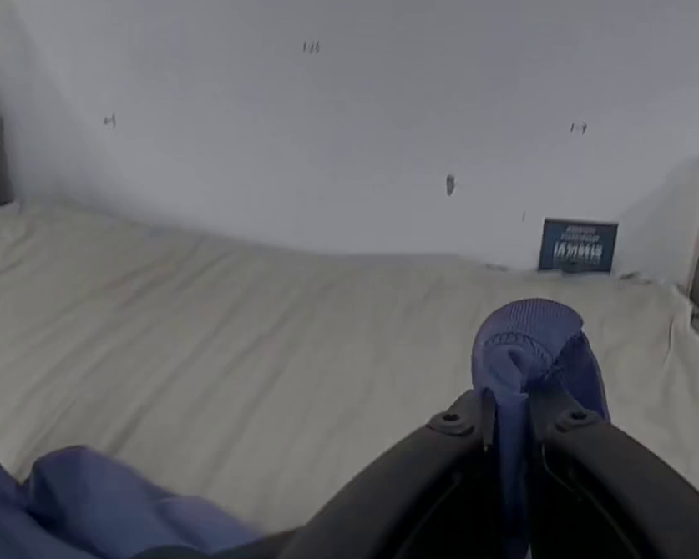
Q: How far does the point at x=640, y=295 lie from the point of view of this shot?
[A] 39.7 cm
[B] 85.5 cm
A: B
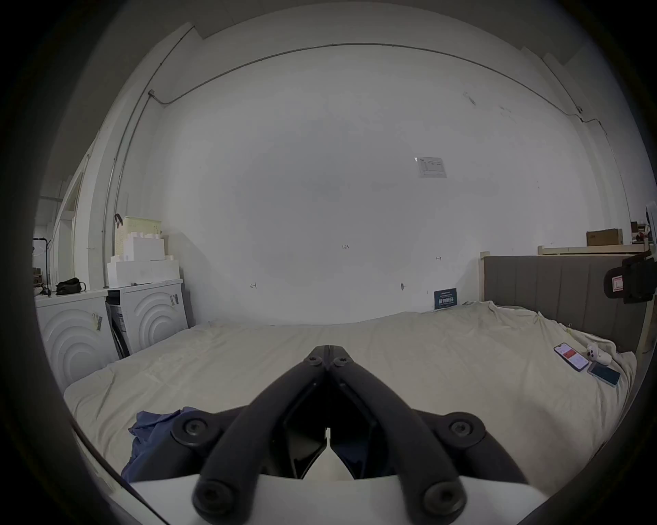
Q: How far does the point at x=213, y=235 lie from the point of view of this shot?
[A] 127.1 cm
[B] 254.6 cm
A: A
